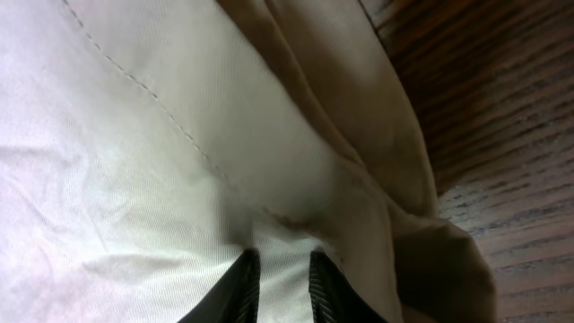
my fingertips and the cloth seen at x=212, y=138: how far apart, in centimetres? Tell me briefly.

I'd put it at 4.8 centimeters.

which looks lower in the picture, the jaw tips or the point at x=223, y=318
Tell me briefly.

The point at x=223, y=318 is lower in the picture.

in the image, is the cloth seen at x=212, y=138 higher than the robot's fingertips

Yes.

